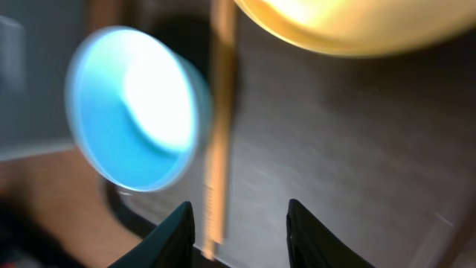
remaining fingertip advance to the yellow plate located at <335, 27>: 9.8 centimetres
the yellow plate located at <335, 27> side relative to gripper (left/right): right
